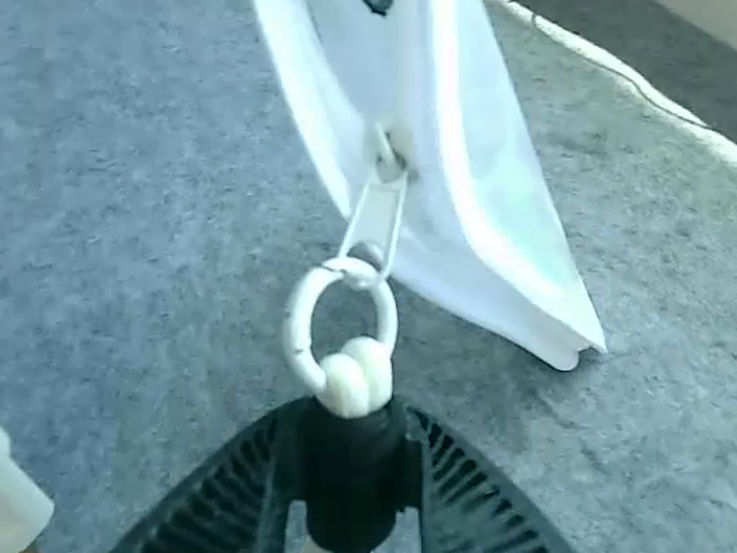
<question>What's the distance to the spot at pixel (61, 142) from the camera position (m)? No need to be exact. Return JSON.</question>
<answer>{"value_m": 0.35}</answer>
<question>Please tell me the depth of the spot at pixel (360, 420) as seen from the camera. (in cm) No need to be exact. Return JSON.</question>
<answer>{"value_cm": 11}</answer>
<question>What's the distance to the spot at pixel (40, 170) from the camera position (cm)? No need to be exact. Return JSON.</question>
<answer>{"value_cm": 33}</answer>
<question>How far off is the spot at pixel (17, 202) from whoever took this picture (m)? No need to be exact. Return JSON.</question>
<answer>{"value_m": 0.32}</answer>
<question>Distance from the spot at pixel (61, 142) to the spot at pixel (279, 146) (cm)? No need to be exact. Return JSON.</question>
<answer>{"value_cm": 11}</answer>
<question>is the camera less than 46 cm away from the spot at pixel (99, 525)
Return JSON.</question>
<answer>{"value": true}</answer>
